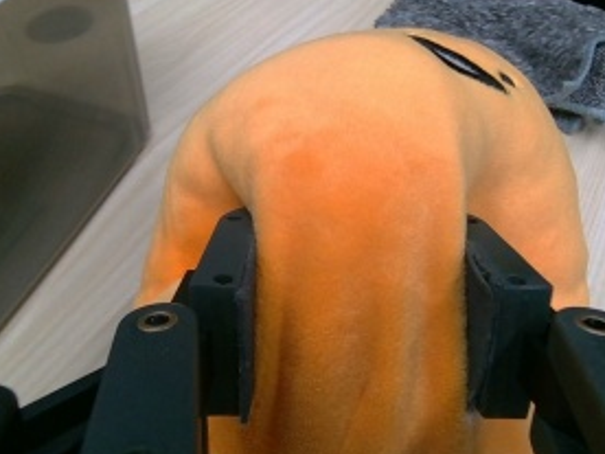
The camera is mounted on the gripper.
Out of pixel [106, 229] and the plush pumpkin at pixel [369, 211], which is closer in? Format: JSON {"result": "plush pumpkin at pixel [369, 211]"}
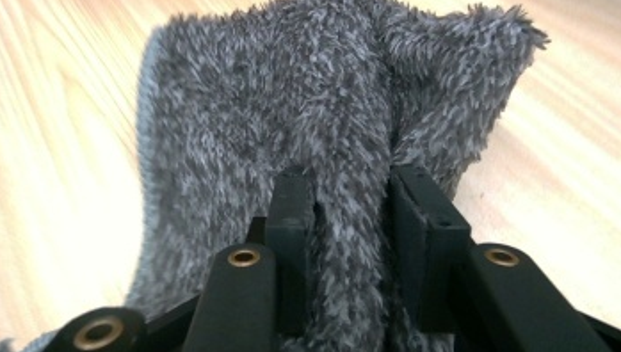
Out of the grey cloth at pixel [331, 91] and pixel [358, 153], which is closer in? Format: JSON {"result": "pixel [358, 153]"}
